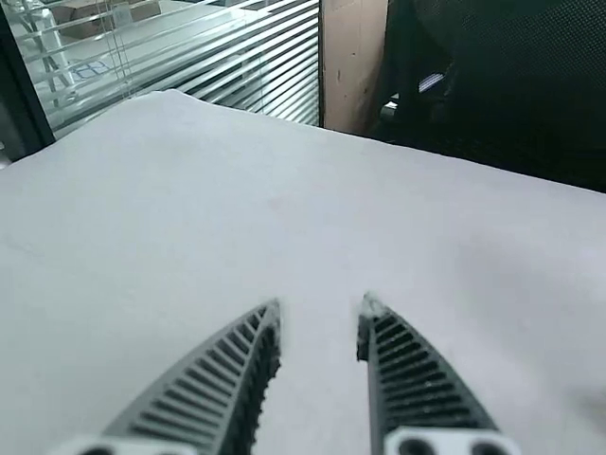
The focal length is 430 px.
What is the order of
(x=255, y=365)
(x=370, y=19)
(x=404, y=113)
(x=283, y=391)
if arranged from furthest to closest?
(x=370, y=19) > (x=404, y=113) > (x=283, y=391) > (x=255, y=365)

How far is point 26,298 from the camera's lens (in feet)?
0.937

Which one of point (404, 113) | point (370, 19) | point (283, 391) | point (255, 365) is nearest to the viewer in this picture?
point (255, 365)

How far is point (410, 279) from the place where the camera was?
1.001ft

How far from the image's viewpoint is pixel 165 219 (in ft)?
1.134

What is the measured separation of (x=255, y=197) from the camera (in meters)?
0.368

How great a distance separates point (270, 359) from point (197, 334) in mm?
158

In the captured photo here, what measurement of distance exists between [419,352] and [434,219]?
26.3cm

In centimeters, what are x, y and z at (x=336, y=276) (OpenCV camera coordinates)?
(3.0, 3.8, 30.5)

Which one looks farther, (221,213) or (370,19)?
(370,19)

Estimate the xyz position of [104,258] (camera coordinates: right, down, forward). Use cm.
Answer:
(-13.8, 2.6, 31.3)

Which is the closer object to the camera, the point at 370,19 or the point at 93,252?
the point at 93,252

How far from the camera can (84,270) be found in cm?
30.4

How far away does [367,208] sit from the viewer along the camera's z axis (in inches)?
14.26

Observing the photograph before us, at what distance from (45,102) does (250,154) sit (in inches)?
8.55

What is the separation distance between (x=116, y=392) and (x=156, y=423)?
0.179 meters

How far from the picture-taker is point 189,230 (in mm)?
336

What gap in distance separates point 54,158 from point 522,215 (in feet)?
1.369

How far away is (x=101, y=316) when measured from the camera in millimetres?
277

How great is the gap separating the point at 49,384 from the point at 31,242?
4.91 inches

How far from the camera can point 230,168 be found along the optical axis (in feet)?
1.311

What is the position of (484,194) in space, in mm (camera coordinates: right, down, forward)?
(167, -25, 379)

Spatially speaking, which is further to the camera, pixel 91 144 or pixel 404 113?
pixel 404 113
